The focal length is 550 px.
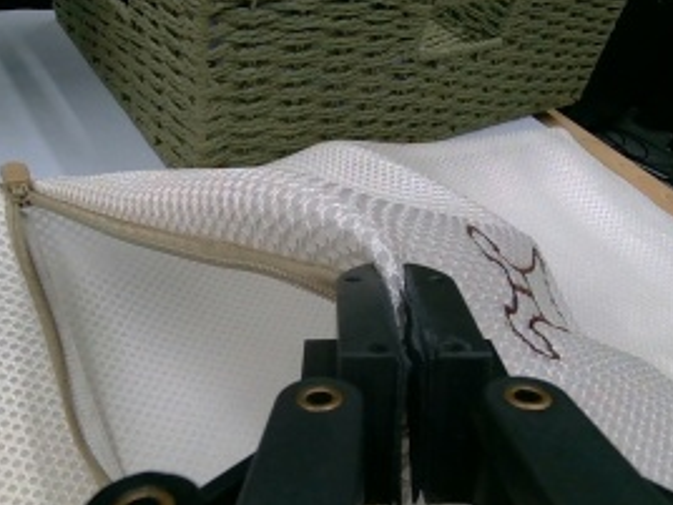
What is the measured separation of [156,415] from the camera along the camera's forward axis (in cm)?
22.3

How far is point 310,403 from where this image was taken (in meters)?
0.073

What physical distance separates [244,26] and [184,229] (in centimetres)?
13.4

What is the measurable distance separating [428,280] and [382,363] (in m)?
0.034

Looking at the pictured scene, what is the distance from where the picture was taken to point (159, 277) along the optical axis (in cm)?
26.4

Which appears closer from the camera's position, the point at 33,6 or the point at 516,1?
the point at 516,1

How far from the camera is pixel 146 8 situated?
0.289 m

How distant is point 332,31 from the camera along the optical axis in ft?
0.971

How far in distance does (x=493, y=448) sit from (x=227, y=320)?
8.04 inches

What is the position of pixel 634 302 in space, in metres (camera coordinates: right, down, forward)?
(0.175, 0.030, 0.315)

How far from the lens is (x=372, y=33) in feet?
1.025

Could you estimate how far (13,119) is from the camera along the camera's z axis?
0.346 metres

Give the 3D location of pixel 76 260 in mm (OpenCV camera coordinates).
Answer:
(-124, 4, 261)

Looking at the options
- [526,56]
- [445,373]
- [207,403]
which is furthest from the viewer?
[526,56]

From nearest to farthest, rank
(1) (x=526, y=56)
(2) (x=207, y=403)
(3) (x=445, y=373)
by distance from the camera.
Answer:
1. (3) (x=445, y=373)
2. (2) (x=207, y=403)
3. (1) (x=526, y=56)

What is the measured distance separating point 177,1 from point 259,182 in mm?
143

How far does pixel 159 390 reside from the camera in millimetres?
230

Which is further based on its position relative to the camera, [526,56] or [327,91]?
[526,56]

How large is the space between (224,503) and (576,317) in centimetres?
27.8

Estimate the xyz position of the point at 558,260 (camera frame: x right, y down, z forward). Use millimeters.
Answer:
(137, 5, 334)

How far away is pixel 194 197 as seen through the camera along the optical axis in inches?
6.82

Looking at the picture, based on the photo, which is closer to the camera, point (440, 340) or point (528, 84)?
point (440, 340)

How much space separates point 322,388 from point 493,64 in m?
0.374
